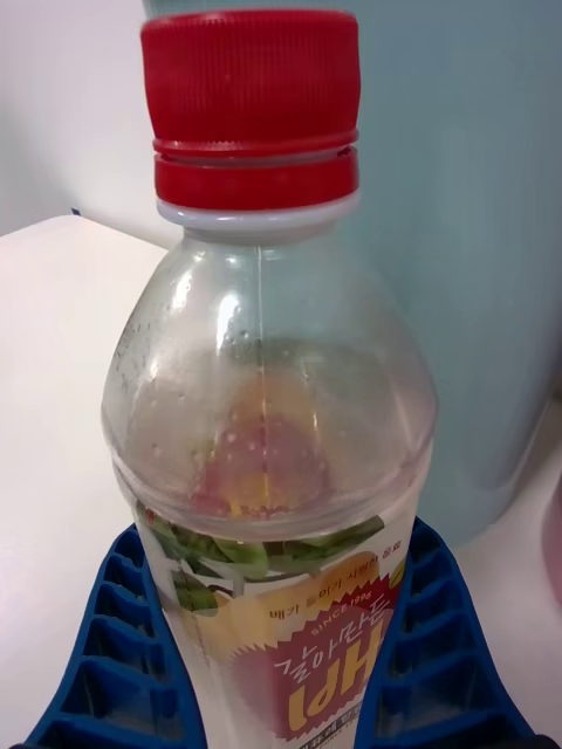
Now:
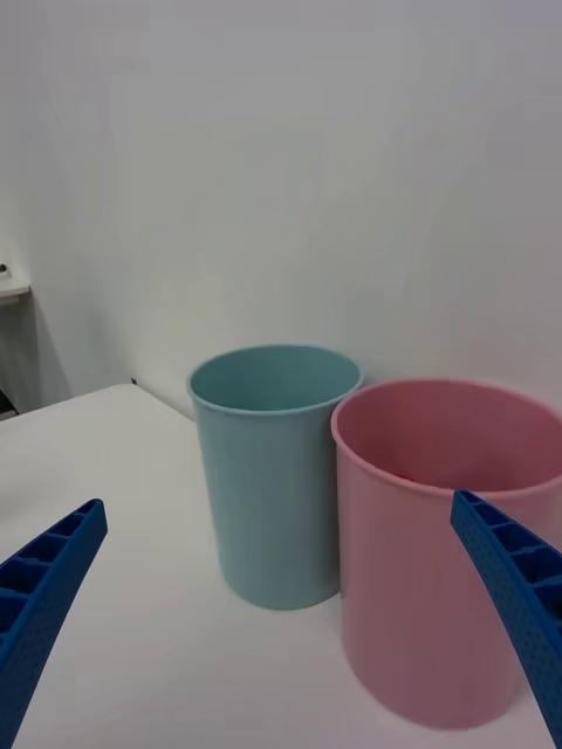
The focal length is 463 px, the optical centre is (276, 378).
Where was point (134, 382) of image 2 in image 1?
[75, 212]
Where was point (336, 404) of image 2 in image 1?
out of view
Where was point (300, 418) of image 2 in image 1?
out of view
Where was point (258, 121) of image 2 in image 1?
out of view
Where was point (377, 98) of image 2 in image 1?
out of view
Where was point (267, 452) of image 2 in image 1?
[465, 136]
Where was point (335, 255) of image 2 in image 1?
out of view
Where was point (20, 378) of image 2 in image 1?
out of view
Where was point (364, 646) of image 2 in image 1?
out of view
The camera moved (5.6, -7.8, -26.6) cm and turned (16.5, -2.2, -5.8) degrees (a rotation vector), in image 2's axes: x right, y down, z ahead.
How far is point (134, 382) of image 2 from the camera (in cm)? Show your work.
Match in image 1: (75, 212)
Lens distortion: small
With the camera's turn undone = (75, 212) rotated by (-16.5, 2.2, 5.8) degrees = (117, 336)
Parallax in y = 336 - 382 = -46 px
Pixels from centre = 336 - 378 = -42 px
Depth = (focal length * move down - pixels from centre * move ahead) / parallax = (463 * (-7.8) - (-42) * (-26.6)) / (-46) = (-3611.4 - 1117.2) / (-46) = -4728.6 / (-46) = 102.8 cm
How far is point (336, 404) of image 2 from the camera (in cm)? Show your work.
Match in image 1: out of view, so can't triangulate
Estimated depth: about 37.1 cm
